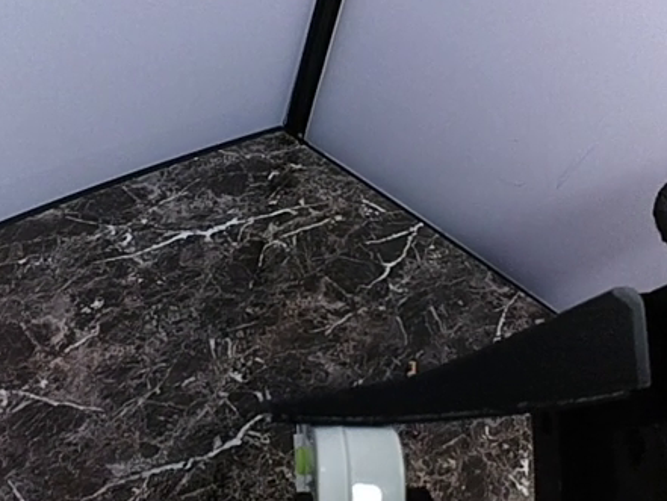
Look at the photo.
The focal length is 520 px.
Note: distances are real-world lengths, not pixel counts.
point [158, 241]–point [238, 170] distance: 199 mm
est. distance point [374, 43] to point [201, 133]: 310 mm
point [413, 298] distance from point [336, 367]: 153 mm
